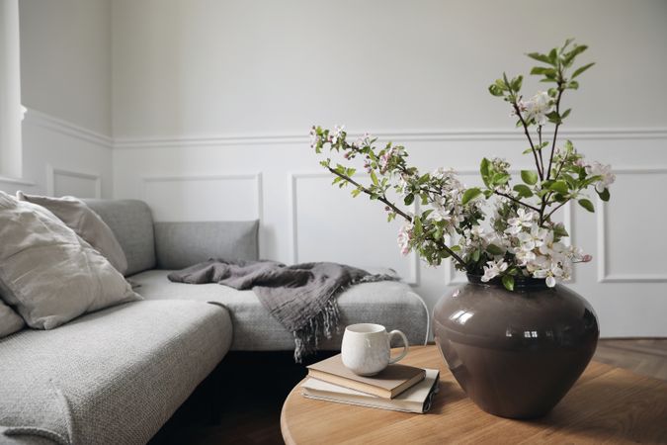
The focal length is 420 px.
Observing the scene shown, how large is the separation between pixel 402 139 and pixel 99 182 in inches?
70.6

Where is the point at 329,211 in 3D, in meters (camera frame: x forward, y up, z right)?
(2.52, 0.07, -0.02)

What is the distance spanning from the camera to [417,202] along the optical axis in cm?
244

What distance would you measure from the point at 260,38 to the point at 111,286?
6.02 ft

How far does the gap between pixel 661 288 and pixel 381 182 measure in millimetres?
2574

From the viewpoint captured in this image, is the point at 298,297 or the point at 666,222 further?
the point at 666,222

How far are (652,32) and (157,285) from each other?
10.0 feet

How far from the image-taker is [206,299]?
153 centimetres

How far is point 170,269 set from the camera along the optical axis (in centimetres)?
227

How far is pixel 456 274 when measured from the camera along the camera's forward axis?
8.19 feet

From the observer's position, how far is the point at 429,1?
253 centimetres

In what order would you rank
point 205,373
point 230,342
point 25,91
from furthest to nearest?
point 25,91, point 230,342, point 205,373

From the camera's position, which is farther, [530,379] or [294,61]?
[294,61]

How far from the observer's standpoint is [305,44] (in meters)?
2.54

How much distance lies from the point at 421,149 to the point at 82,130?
6.23ft

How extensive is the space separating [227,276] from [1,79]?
1.36 meters

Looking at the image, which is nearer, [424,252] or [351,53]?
[424,252]

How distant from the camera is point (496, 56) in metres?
2.53

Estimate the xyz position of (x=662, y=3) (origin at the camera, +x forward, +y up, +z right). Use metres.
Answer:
(2.50, 1.29, 1.94)

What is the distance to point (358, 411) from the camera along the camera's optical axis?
0.67 m

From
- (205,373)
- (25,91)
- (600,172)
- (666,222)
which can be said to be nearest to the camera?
(600,172)

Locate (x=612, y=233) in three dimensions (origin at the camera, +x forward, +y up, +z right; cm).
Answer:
(250, -7, 164)

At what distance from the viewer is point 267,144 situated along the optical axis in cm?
255
